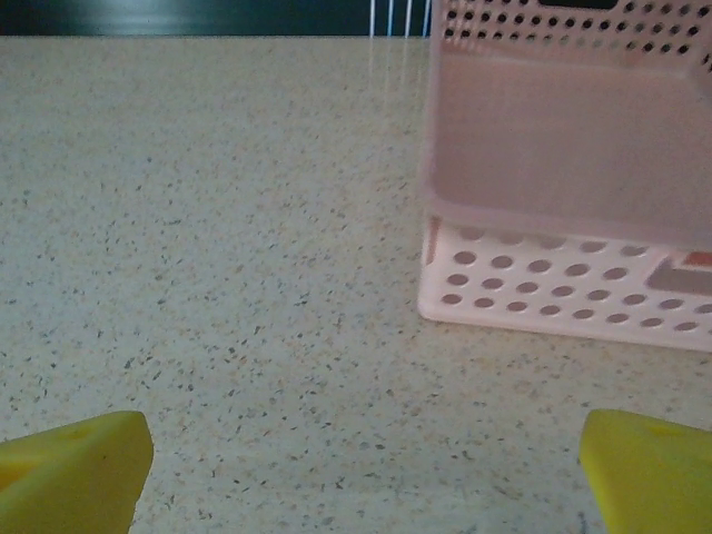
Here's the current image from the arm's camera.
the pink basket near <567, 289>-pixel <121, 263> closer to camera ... the pink basket near <567, 289>
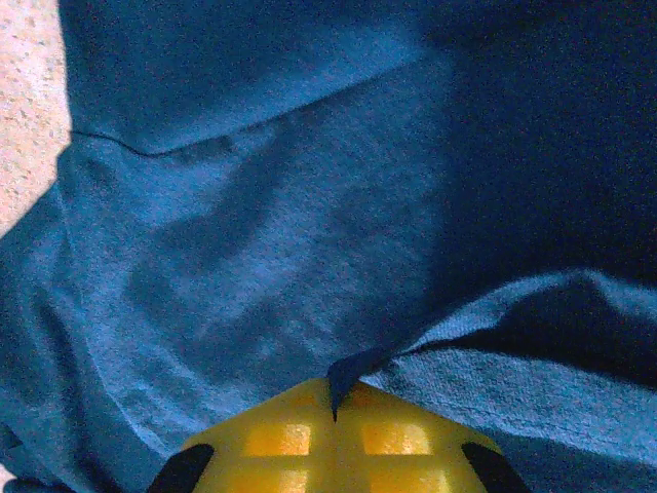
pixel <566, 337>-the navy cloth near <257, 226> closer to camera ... pixel <566, 337>
